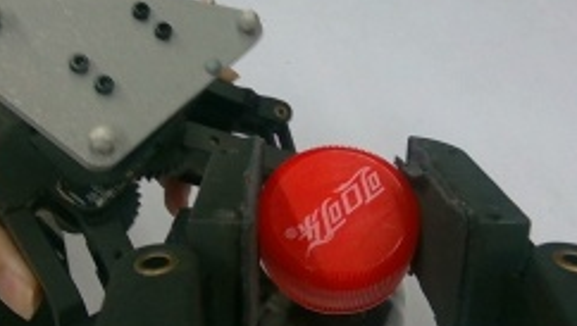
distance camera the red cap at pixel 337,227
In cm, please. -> 9.0 cm
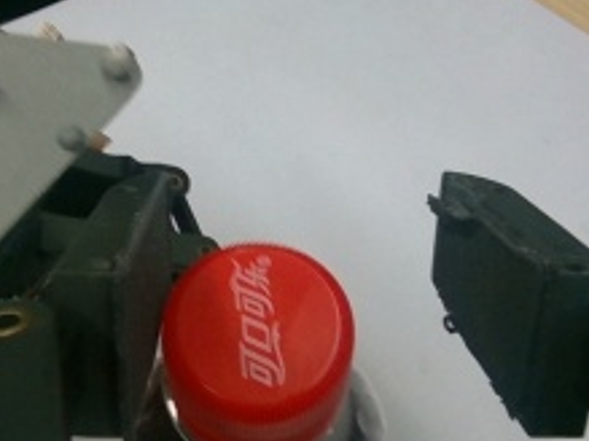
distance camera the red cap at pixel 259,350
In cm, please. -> 8.3 cm
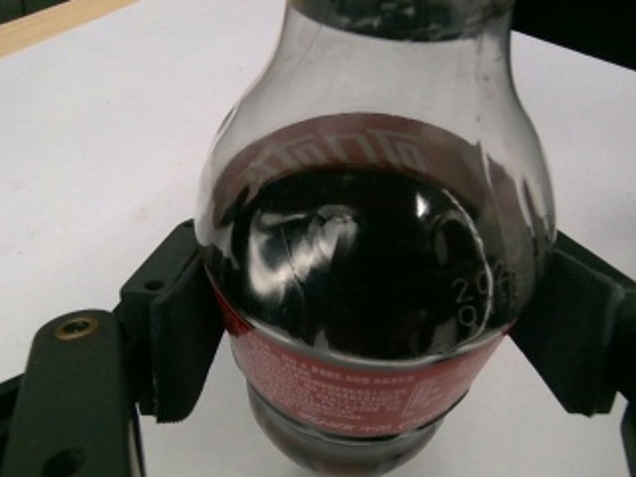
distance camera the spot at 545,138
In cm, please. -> 31.1 cm
